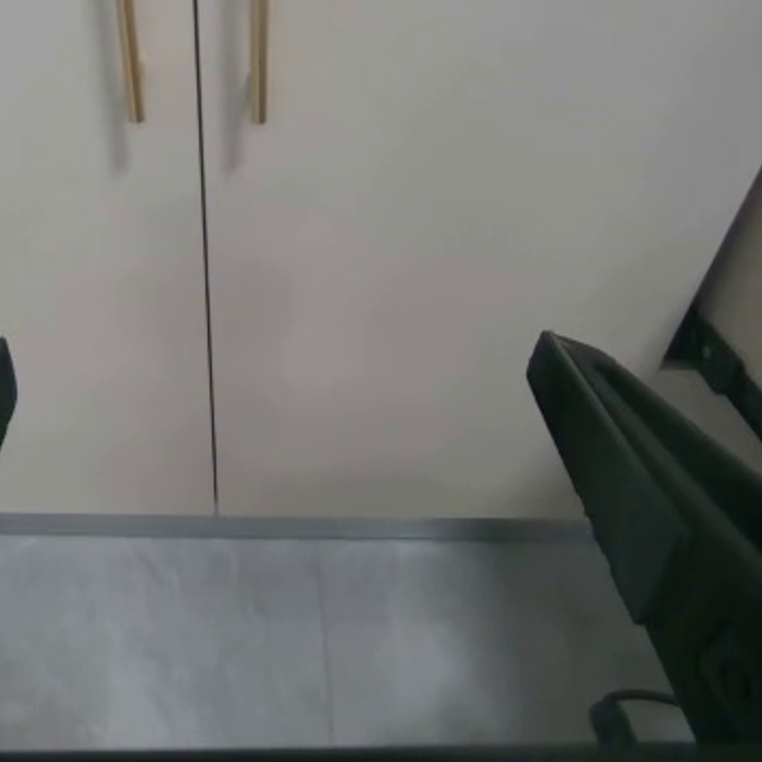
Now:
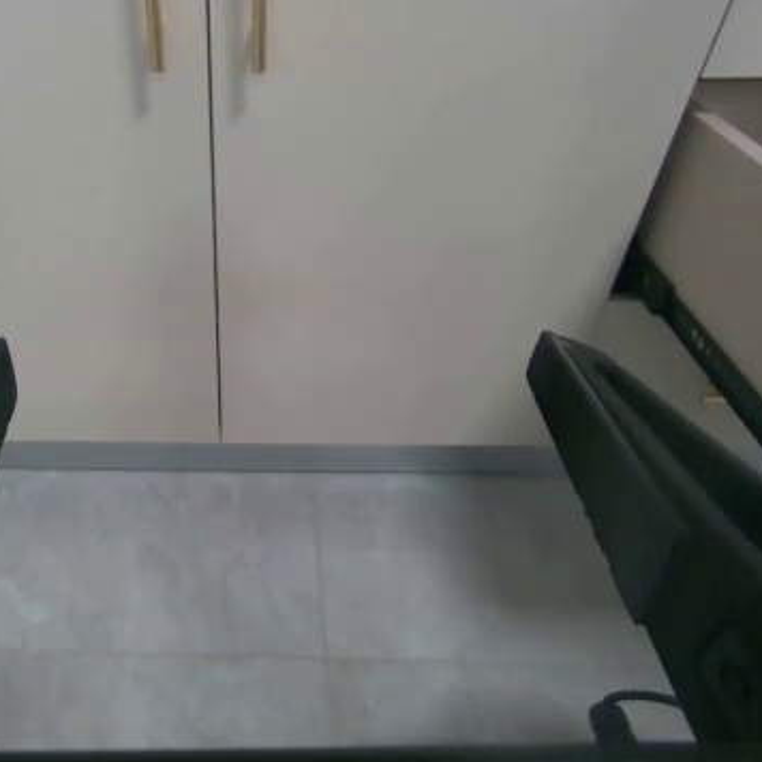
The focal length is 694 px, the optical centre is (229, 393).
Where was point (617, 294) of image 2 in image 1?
[673, 360]
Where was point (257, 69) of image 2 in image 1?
[257, 120]
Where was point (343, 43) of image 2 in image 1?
[360, 87]
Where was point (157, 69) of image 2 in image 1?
[137, 119]
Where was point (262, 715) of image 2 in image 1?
out of view
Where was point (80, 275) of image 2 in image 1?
[54, 342]
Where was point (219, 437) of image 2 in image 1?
[215, 510]
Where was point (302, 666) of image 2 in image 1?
out of view
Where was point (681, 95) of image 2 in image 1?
[759, 145]
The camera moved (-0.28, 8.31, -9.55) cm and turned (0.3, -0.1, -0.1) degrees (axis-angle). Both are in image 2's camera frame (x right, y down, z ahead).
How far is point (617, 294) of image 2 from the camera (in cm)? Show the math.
In image 1: (673, 360)
Lens distortion: small
Without the rotation = (673, 360) rotated by (-0.3, 0.1, 0.1) degrees = (675, 364)
Parallax in y = 364 - 294 = 70 px
Pixels from centre = 364 - 393 = -29 px
Depth = (focal length * move down - pixels from centre * move ahead) / parallax = (694 * 8.31 - (-29) * (-9.55)) / 70 = (5767.14 - 276.95) / 70 = 5490.19 / 70 = 78.4 cm
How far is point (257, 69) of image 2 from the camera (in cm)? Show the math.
In image 1: (257, 120)
Lens distortion: small
Without the rotation = (257, 120) rotated by (-0.3, 0.1, 0.1) degrees = (259, 124)
Parallax in y = 124 - 69 = 55 px
Pixels from centre = 124 - 393 = -269 px
Depth = (focal length * move down - pixels from centre * move ahead) / parallax = (694 * 8.31 - (-269) * (-9.55)) / 55 = (5767.14 - 2568.95) / 55 = 3198.19 / 55 = 58.1 cm
